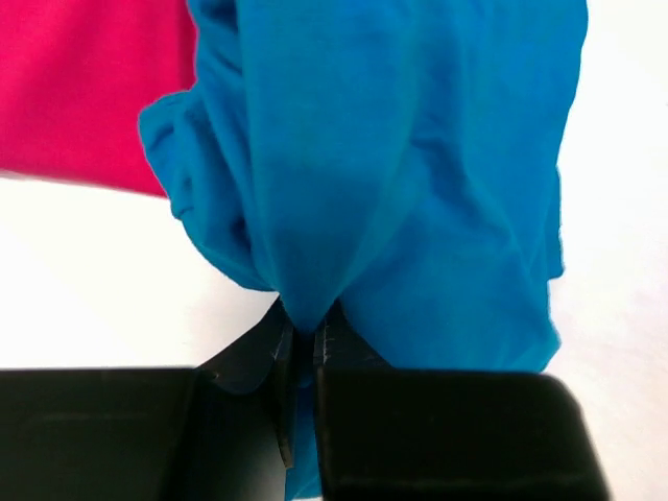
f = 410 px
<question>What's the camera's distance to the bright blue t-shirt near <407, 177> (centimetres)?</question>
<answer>About 15.4 cm from the camera.</answer>
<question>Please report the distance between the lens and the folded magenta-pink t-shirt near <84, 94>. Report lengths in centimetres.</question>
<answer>Looks like 23.9 cm.</answer>
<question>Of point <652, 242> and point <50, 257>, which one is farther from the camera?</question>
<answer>Point <50, 257>, it's more distant.</answer>
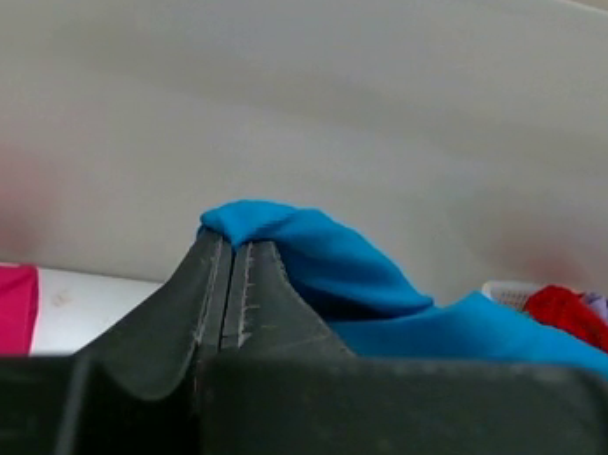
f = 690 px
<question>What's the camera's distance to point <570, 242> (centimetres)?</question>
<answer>About 108.3 cm from the camera.</answer>
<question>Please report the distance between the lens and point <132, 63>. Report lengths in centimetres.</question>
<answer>Looks like 76.6 cm.</answer>
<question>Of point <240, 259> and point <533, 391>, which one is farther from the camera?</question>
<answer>Point <240, 259>, it's more distant.</answer>
